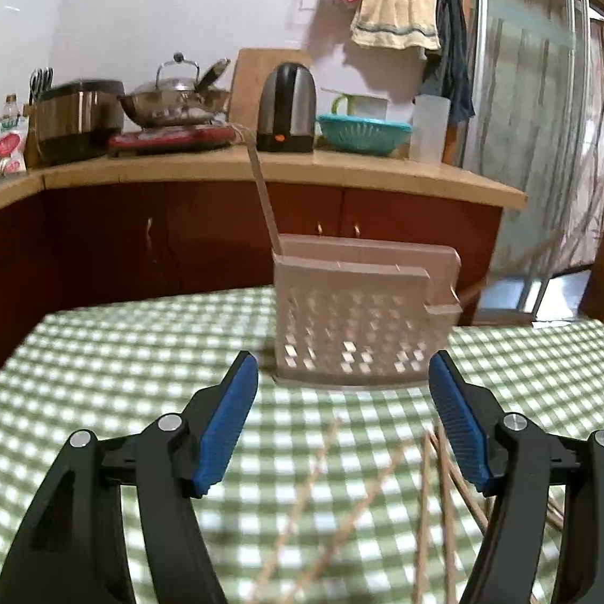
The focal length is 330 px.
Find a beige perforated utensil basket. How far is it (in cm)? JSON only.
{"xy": [361, 326], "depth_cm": 30.3}
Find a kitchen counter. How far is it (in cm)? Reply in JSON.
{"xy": [291, 166], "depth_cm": 57.7}
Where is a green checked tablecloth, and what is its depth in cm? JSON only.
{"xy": [104, 358], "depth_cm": 31.5}
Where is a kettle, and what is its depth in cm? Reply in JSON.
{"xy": [289, 115], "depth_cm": 68.2}
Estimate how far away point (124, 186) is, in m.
0.558
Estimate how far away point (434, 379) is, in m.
0.107
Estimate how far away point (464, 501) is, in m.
0.218
